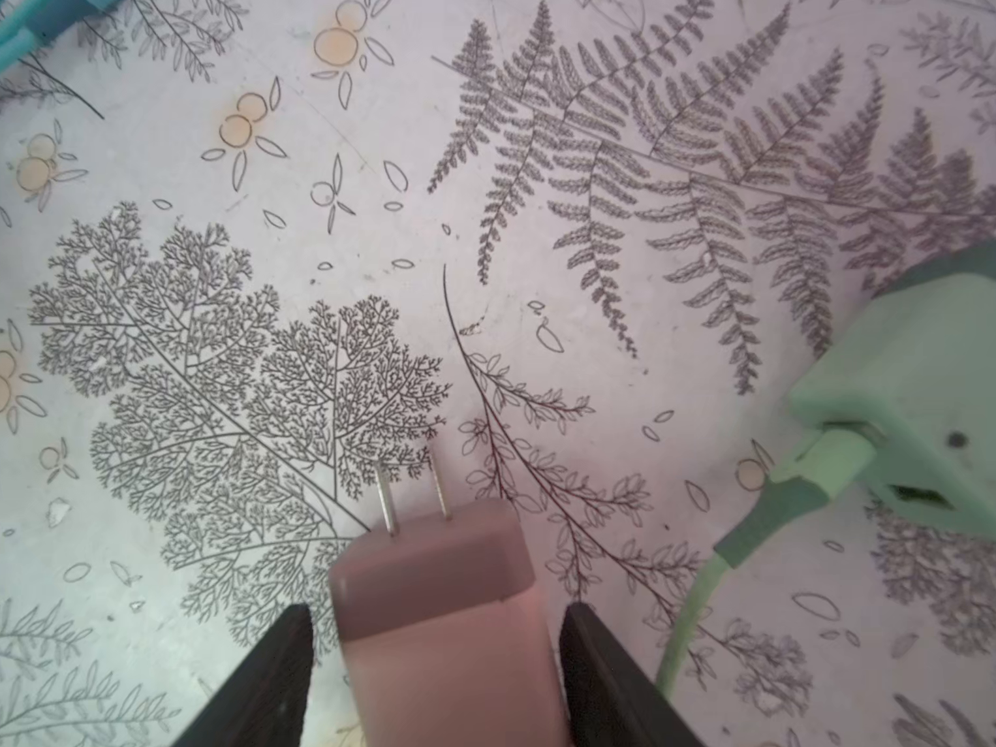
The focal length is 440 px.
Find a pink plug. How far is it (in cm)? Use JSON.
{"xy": [445, 640], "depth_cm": 8.3}
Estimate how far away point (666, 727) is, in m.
0.062
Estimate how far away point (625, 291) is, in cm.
11.7
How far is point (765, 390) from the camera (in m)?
0.113
